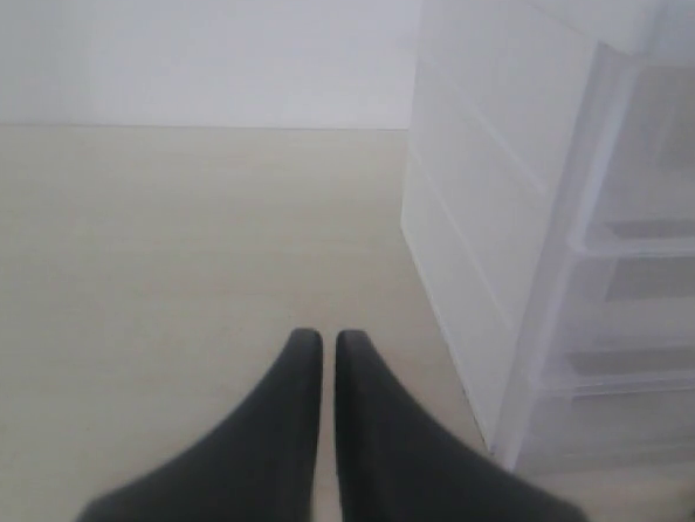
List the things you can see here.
pale tabletop, white drawer-like unit, white wall, dark gripper fingers
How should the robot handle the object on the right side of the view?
Move slowly near it and avoid bumping its sides or the drawer-like fronts.
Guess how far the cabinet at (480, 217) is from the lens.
0.292 metres
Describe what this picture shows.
Two dark gripper fingers point over a mostly bare, pale surface, with a whitish unit that looks like a set of drawers on the right and a white wall behind.
